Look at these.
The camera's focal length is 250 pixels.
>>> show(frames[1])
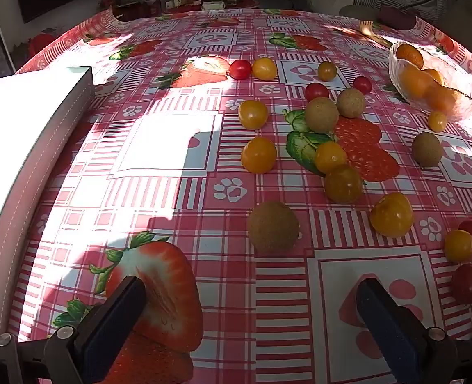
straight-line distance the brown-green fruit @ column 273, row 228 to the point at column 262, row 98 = 0.141m
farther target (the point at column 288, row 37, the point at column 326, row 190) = the point at column 288, row 37
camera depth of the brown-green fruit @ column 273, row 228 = 0.113m
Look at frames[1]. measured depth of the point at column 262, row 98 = 0.213m
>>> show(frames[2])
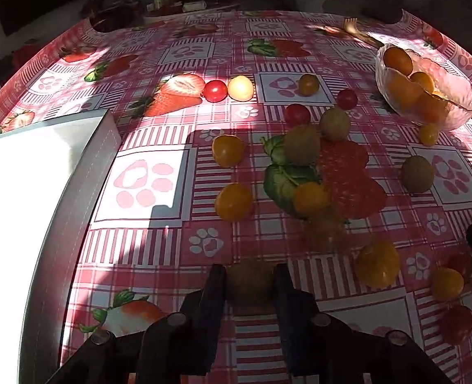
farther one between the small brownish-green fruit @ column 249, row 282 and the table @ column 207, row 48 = the table
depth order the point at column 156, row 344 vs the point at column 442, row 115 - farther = the point at column 442, row 115
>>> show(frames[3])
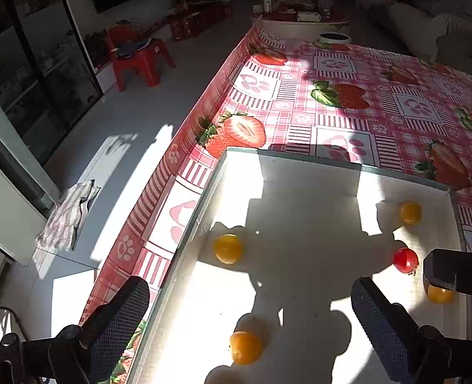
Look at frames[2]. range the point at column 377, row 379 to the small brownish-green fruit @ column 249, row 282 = 0.069m
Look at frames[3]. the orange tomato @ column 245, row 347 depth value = 0.130m
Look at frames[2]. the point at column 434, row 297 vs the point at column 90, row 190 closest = the point at column 434, row 297
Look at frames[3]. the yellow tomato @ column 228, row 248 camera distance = 0.181m
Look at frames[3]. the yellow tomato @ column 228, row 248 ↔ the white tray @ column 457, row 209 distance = 0.193m
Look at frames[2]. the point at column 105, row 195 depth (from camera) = 0.166m
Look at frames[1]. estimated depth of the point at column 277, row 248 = 0.116m
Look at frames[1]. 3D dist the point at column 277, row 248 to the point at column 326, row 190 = 0.047m
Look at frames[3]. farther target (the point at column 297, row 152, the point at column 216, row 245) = the point at column 297, row 152
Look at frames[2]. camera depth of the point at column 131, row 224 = 0.150m
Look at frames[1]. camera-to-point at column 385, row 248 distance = 0.119m
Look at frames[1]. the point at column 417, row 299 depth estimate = 0.098m
